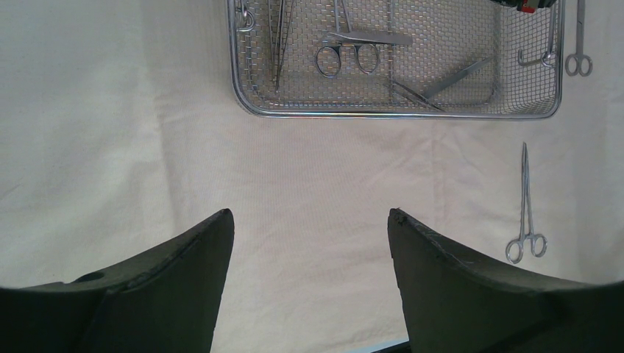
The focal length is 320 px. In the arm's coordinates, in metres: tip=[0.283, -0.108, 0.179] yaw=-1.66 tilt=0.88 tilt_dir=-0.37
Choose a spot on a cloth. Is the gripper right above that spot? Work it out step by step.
Cloth: at (135, 148)
Going straight down, the gripper lands at: (257, 189)
Gap right in the picture ≈ -0.105 m
Gap up in the picture ≈ 0.039 m
Picture right, in the arm's axes = (cos(yaw), sin(yaw)) = (cos(-1.66), sin(-1.66)) = (-0.089, -0.996)
Picture up, in the arm's axes = (-sin(yaw), cos(yaw)) = (0.996, -0.089)
Move = gap right × picture right + gap up × picture up = -0.105 × (-0.089, -0.996) + 0.039 × (0.996, -0.089) = (0.048, 0.101) m
Target = tip + move = (0.283, -0.108) + (0.048, 0.101) = (0.331, -0.007) m
Length of the move = √(0.048² + 0.101²) = 0.112 m
Lined up (within 0.02 m)? 0.112 ≥ 0.02, so no
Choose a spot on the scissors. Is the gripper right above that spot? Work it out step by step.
Scissors: at (533, 237)
Going straight down, the gripper lands at: (257, 189)
Gap right in the picture ≈ 0.380 m
Gap up in the picture ≈ -0.080 m
Picture right, in the arm's axes = (cos(yaw), sin(yaw)) = (cos(-1.66), sin(-1.66)) = (-0.089, -0.996)
Picture up, in the arm's axes = (-sin(yaw), cos(yaw)) = (0.996, -0.089)
Move = gap right × picture right + gap up × picture up = 0.380 × (-0.089, -0.996) + (-0.080) × (0.996, -0.089) = (-0.113, -0.371) m
Target = tip + move = (0.283, -0.108) + (-0.113, -0.371) = (0.170, -0.479) m
Length of the move = √((-0.113)² + (-0.371)²) = 0.388 m
Lined up (within 0.02 m)? 0.388 ≥ 0.02, so no
